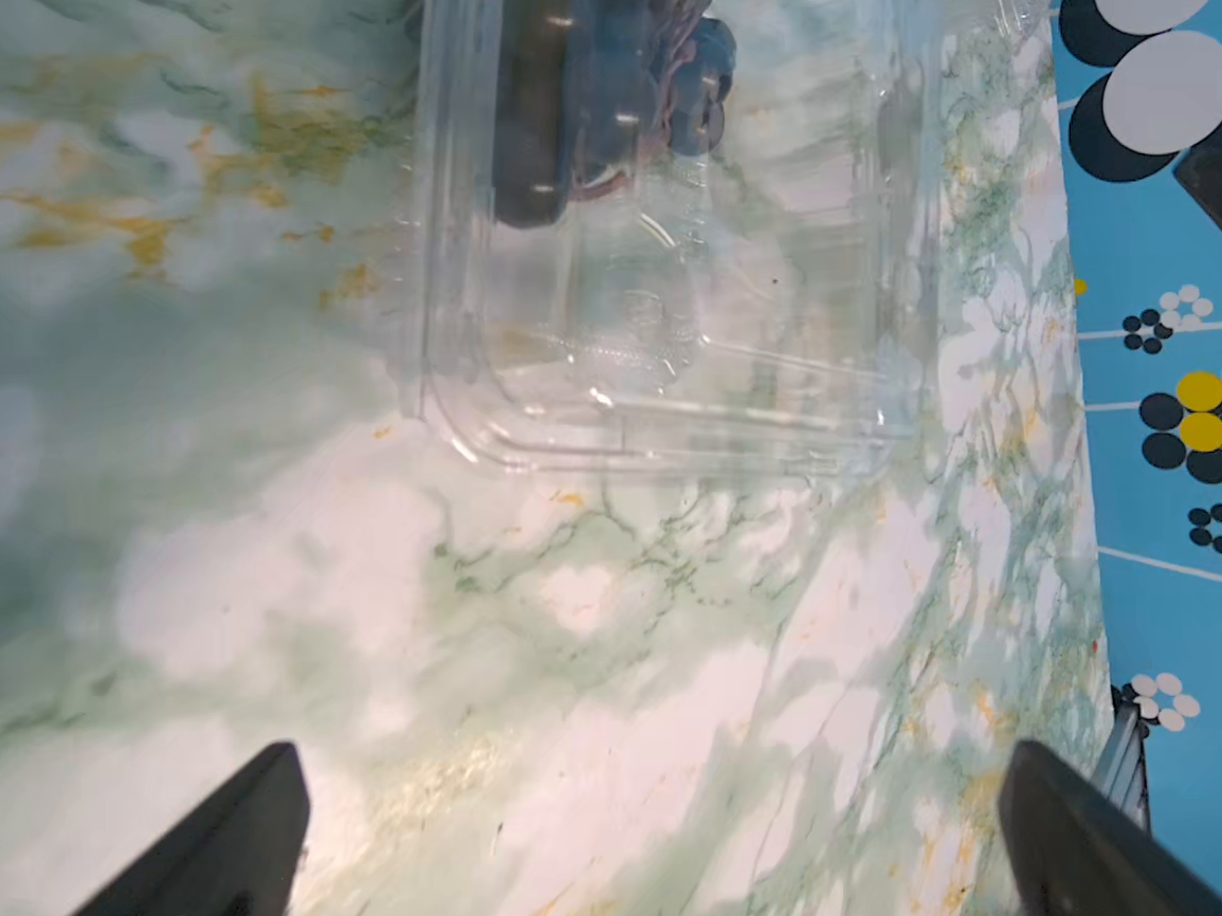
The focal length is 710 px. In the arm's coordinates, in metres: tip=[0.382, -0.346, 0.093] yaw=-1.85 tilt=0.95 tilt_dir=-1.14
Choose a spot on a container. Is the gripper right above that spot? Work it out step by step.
Container: pixel (617, 339)
Going straight down, the gripper lands at: (375, 664)
Error right in the image ≈ 0.066 m
Error up in the image ≈ 0.070 m
Image right, in the arm's axes = (cos(yaw), sin(yaw)) = (cos(-1.85), sin(-1.85)) = (-0.276, -0.961)
Image up, in the arm's axes = (-sin(yaw), cos(yaw)) = (0.961, -0.276)
Move = error right * image right + error up * image up = 0.066 * (-0.276, -0.961) + 0.070 * (0.961, -0.276) = (0.049, -0.083) m
Target = tip + move = (0.382, -0.346) + (0.049, -0.083) = (0.431, -0.429) m
Distance to move = sqrt(0.049^2 + (-0.083)^2) = 0.096 m
Lined up (within 0.02 m)? 0.096 >= 0.02, so no
